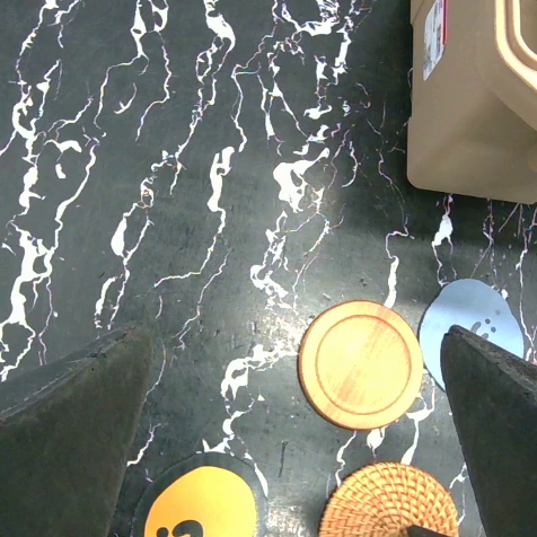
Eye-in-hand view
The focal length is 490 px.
If every pixel's x were replaced by width minus x, which side would the wooden coaster at pixel (359,355) land on, right or left? Answer: left
Suppose the wooden coaster at pixel (359,355) gets bumped leftward in the photo. Does that move it toward the centre? Answer: yes
